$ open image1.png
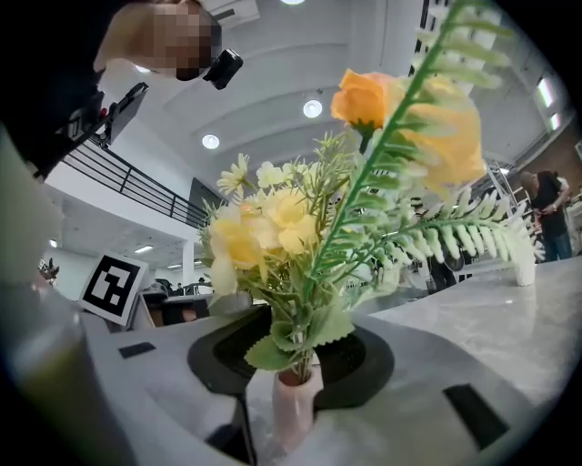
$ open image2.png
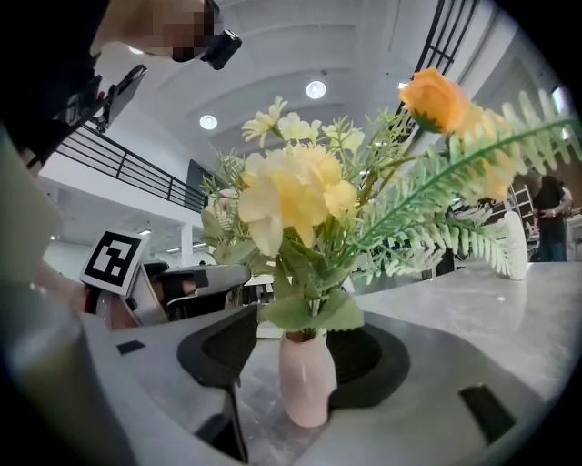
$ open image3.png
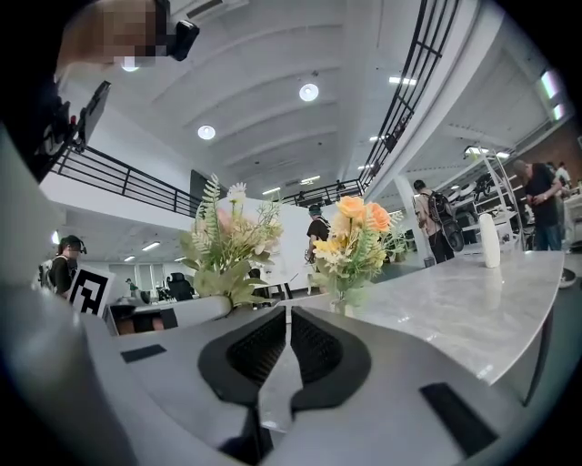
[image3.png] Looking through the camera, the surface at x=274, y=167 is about six hundred thirty-eight centimetres away.
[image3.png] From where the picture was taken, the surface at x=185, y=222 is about three hundred thirty-seven centimetres away.
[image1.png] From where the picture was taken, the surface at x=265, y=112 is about three hundred forty-nine centimetres away.
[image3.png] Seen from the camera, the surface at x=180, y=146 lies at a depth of three hundred sixty-two centimetres.
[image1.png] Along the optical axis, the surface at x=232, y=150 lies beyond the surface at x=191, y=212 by sixty-five centimetres.
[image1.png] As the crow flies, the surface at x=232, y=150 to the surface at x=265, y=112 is one hundred eighty-nine centimetres.
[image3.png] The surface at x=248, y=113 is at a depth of three hundred fifty-six centimetres.
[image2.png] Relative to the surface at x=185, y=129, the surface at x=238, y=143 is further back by one hundred thirty-nine centimetres.
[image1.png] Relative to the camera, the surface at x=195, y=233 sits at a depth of three hundred seventy-one centimetres.
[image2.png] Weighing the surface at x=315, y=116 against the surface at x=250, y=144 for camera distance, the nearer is the surface at x=315, y=116.
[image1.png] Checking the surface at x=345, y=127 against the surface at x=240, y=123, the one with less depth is the surface at x=240, y=123.
